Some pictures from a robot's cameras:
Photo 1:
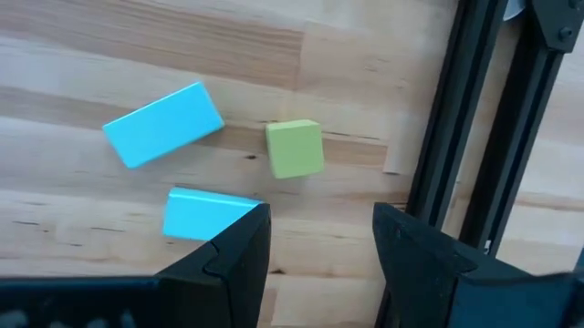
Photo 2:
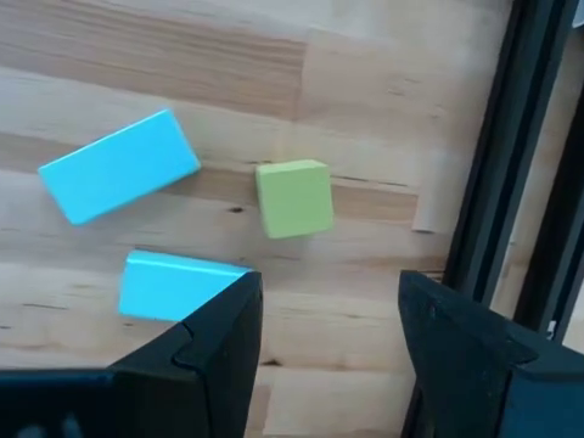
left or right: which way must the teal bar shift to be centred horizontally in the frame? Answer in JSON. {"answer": "right"}
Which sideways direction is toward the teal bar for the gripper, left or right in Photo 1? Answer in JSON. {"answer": "left"}
